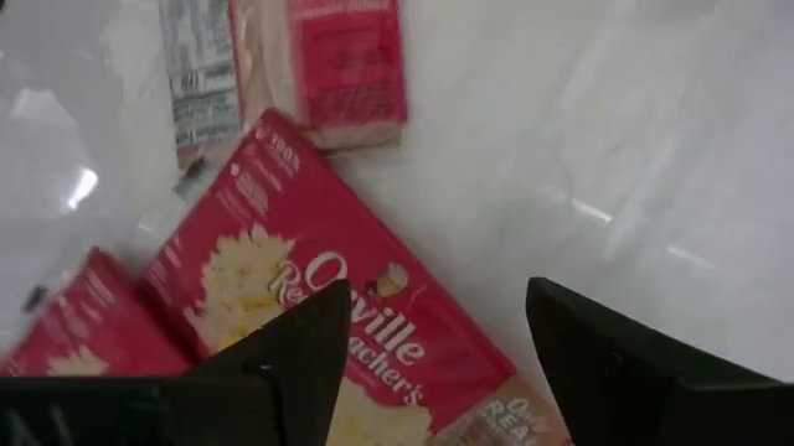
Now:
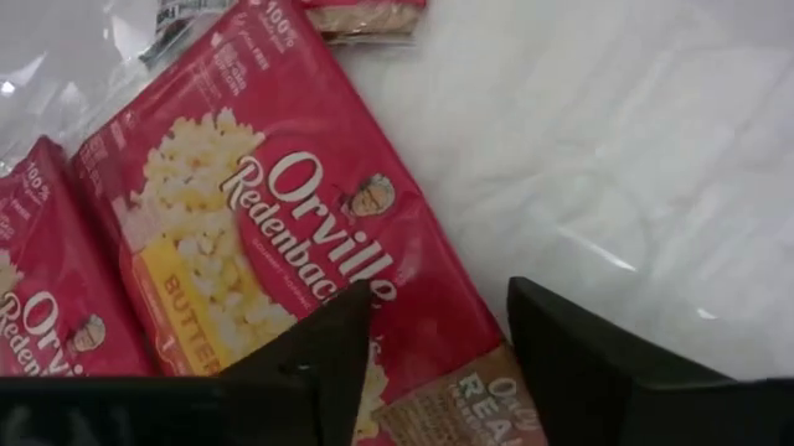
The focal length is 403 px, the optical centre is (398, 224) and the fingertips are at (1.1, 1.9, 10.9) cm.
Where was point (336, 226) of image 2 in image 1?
[367, 306]
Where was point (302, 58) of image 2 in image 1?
[308, 177]
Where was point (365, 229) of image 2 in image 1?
[390, 306]
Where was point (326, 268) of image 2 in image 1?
[365, 339]
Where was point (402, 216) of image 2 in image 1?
[418, 291]
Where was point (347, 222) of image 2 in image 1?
[375, 302]
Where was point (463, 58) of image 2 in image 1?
[443, 162]
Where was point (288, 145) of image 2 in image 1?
[315, 248]
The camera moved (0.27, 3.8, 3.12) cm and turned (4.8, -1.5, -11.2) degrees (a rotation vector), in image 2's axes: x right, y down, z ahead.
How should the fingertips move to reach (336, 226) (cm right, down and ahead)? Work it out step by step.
In image 1: (367, 306)
Lens distortion: small
Corrected for the turn = (367, 306) rotated by (-4.8, 1.5, 11.2) degrees = (358, 335)
Disparity in y = 335 − 226 = 109 px
Pixels from centre = 335 − 224 = 111 px
Depth = (focal length × move down − pixels from centre × move ahead) ÷ disparity = (403 × 3.8 − 111 × 3.12) ÷ 109 = (1531.4 − 346.32) ÷ 109 = 1185.08 ÷ 109 = 10.9 cm
Right of the camera = (x − centre x) × depth ÷ focal length = (336 − 398) × 10.9 ÷ 403 = -1.7 cm
Down from the camera = (y − centre y) × depth ÷ focal length = (226 − 224) × 10.9 ÷ 403 = 0.1 cm
Offset = (right, down, depth) − fingertips = (-1.7, 0.1, 10.9) − (1.1, 1.9, 10.9) = (-2.8, -1.8, 0.0) cm
Between the fingers? maybe
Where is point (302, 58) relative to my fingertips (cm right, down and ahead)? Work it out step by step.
In image 1: (308, 177)
Lens distortion: small
Corrected for the turn = (308, 177) rotated by (-4.8, 1.5, 11.2) degrees = (327, 196)
Disparity in y = 196 − 58 = 138 px
Pixels from centre = 196 − 224 = -28 px
Depth = (focal length × move down − pixels from centre × move ahead) ÷ disparity = (403 × 3.8 − (-28) × 3.12) ÷ 138 = (1531.4 − (-87.36)) ÷ 138 = 1618.76 ÷ 138 = 11.7 cm
Right of the camera = (x − centre x) × depth ÷ focal length = (302 − 398) × 11.7 ÷ 403 = -2.8 cm
Down from the camera = (y − centre y) × depth ÷ focal length = (58 − 224) × 11.7 ÷ 403 = -4.8 cm
Offset = (right, down, depth) − fingertips = (-2.8, -4.8, 11.7) − (1.1, 1.9, 10.9) = (-3.9, -6.7, 0.8) cm
Between the fingers? no
